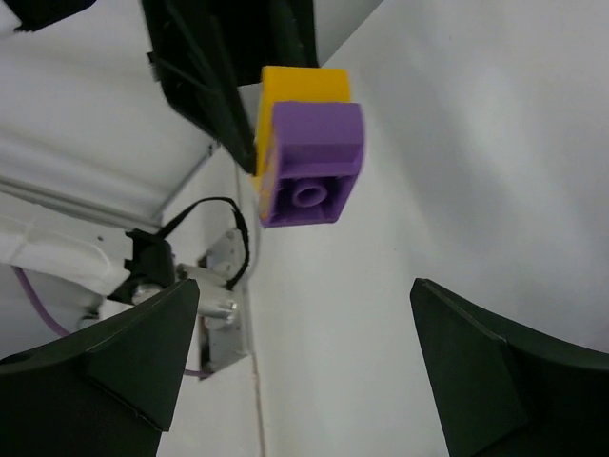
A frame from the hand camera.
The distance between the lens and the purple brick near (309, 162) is 12.9 cm.
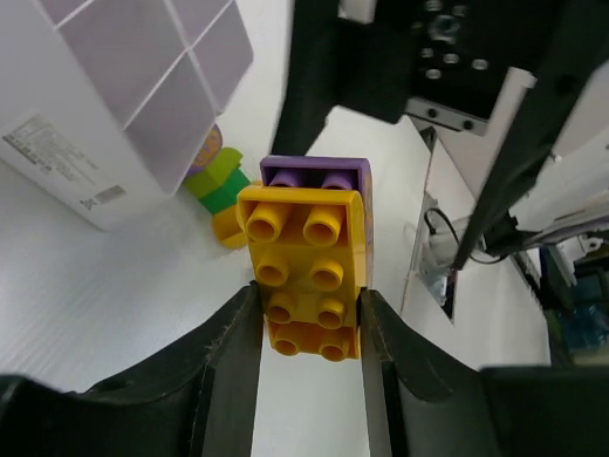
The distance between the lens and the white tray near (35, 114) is 25.2 cm.
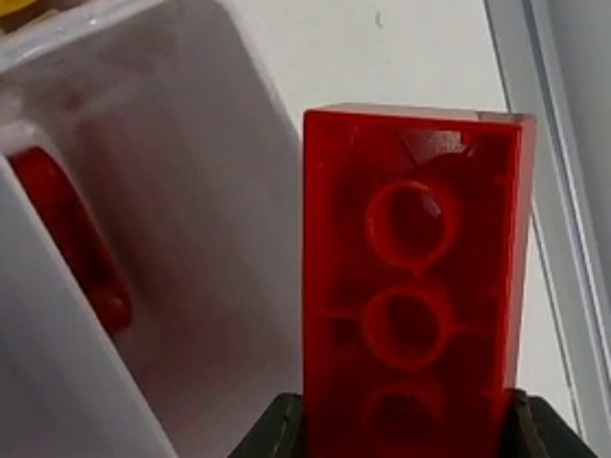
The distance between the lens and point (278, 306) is 20.8 cm.
